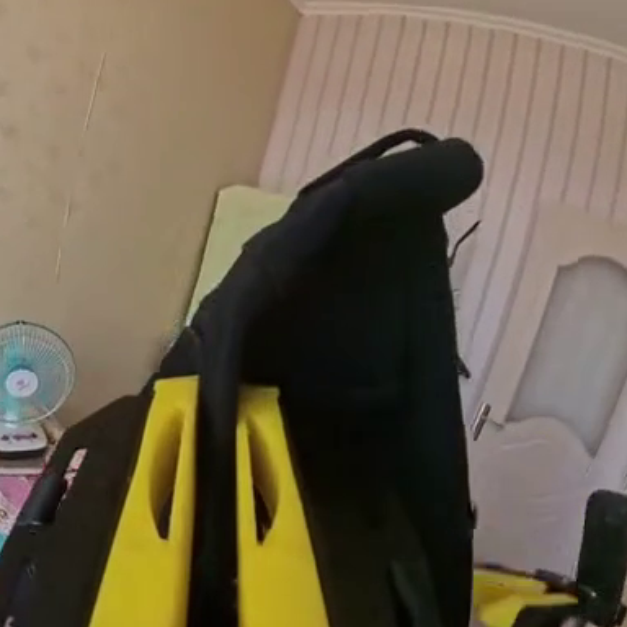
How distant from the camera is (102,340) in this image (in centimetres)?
219.8

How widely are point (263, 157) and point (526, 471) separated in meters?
2.58

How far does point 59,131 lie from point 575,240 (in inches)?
105.83

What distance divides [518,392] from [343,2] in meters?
2.65

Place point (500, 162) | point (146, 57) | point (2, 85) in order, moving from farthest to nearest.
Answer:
point (500, 162) > point (146, 57) > point (2, 85)

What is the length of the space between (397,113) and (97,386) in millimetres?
2386

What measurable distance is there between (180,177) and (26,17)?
1.15 metres

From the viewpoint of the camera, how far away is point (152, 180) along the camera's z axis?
218.1cm

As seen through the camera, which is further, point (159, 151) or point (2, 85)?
point (159, 151)

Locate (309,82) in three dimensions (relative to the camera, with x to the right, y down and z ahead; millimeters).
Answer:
(22, -1511, 2858)

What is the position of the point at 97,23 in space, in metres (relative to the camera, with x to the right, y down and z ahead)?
(-0.823, -1.256, 1.593)

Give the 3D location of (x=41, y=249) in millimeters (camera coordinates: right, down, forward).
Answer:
(-1142, -315, 1734)

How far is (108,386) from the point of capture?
7.597 ft

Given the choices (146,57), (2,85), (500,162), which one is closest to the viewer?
(2,85)

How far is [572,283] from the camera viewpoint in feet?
8.26

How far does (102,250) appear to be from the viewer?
2041mm

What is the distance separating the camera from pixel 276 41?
265.6cm

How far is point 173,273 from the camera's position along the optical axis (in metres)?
2.55

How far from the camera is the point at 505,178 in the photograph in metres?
2.58

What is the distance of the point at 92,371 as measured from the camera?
2.20 metres

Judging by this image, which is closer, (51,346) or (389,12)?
(51,346)

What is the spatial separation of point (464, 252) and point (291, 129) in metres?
1.32
